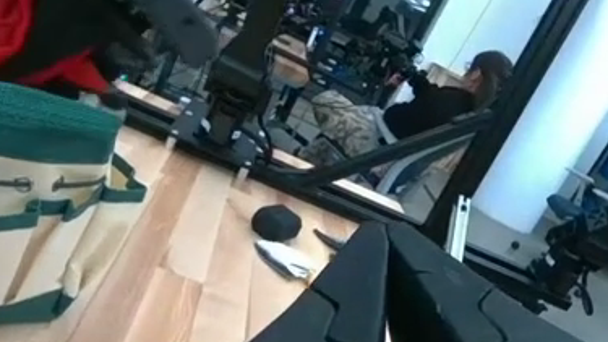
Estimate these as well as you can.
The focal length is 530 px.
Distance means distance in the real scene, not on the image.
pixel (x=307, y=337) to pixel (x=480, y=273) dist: 89.5 centimeters
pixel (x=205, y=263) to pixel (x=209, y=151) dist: 28.7 centimeters
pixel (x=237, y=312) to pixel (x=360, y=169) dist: 39.9 centimeters
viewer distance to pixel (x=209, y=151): 80.7 centimeters
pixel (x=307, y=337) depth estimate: 6.1 centimeters
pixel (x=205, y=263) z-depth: 55.2 centimeters
